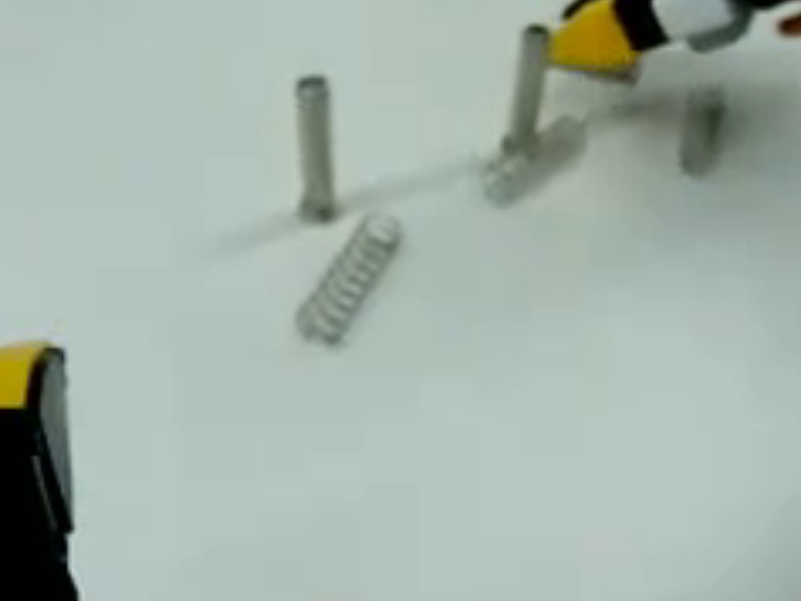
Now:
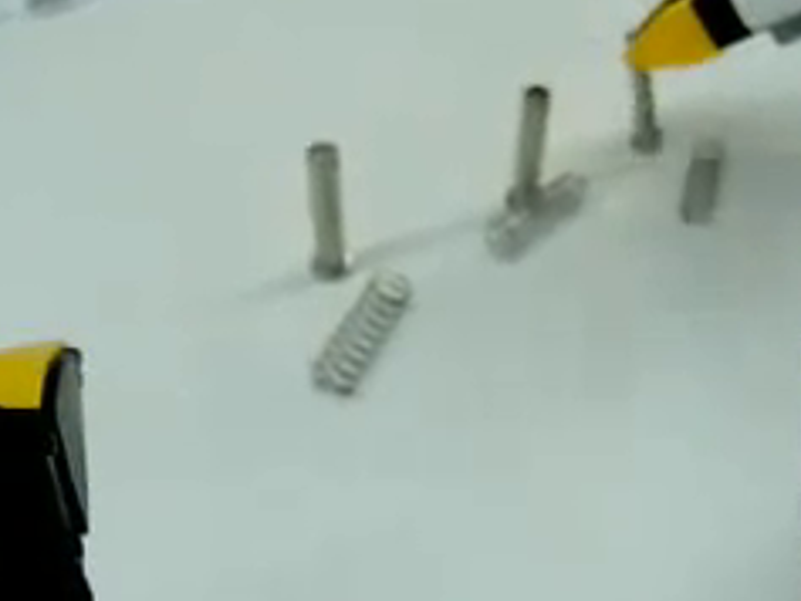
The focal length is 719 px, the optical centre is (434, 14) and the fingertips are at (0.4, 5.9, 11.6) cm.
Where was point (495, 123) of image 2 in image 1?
[491, 64]
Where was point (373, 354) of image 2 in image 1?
[361, 300]
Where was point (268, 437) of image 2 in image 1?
[252, 386]
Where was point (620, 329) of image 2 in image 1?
[616, 282]
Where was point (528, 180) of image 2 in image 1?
[525, 123]
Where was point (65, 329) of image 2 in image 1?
[49, 323]
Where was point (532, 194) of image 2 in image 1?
[528, 138]
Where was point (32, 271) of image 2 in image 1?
[13, 216]
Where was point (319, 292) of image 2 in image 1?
[306, 235]
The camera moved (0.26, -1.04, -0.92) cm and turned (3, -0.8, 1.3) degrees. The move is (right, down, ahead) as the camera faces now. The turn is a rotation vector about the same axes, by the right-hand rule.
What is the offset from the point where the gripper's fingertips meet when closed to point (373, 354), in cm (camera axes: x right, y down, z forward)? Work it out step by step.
Match in image 1: (361, 300)
Lens distortion: too large to triangulate
Depth by eye ≈ 23.3 cm
Right of the camera ≈ -2.2 cm
Down from the camera ≈ 12.0 cm
From the fingertips = (right, down, depth) − fingertips = (-2.2, 12.0, 23.3) − (0.4, 5.9, 11.6) = (-2.6, 6.1, 11.7) cm
Would closing now pinch that exact spot? no
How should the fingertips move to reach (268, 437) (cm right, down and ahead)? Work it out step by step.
Match in image 1: (252, 386)
Lens distortion: too large to triangulate
Depth by eye ≈ 19.9 cm
Right of the camera ≈ -5.4 cm
Down from the camera ≈ 13.7 cm
From the fingertips = (right, down, depth) − fingertips = (-5.4, 13.7, 19.9) − (0.4, 5.9, 11.6) = (-5.8, 7.8, 8.3) cm
Would closing now pinch that exact spot? no
